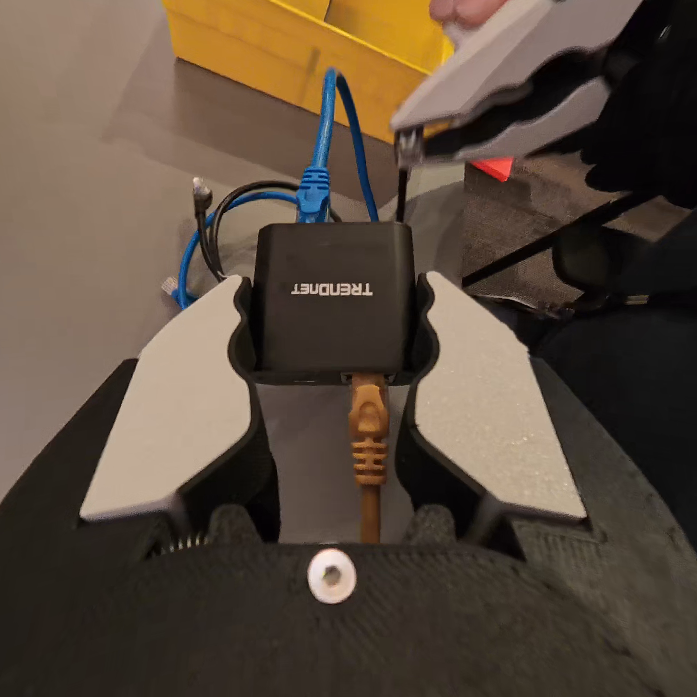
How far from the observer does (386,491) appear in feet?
1.10

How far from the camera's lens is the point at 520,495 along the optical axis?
6.6 cm

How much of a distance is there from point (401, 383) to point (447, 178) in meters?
0.39

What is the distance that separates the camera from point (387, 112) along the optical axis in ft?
1.21

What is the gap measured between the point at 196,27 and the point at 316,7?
19.5 cm

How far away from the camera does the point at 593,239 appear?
1.296 ft

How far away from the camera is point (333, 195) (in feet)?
1.24

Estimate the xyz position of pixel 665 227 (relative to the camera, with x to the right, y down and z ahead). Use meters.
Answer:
(1.398, -0.545, 1.712)

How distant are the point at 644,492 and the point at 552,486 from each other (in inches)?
0.57

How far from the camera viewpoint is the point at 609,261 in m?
0.39

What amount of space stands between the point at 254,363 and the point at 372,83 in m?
0.34

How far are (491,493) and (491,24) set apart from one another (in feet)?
0.51

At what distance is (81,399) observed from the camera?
0.896ft

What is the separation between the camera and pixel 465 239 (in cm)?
134.8

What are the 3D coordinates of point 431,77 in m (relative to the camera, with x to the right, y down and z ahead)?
(0.032, -0.103, 0.138)

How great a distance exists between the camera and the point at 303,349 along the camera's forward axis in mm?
114

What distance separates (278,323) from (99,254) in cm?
26.1

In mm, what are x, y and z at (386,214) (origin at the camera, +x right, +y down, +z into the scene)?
(40, -143, 396)
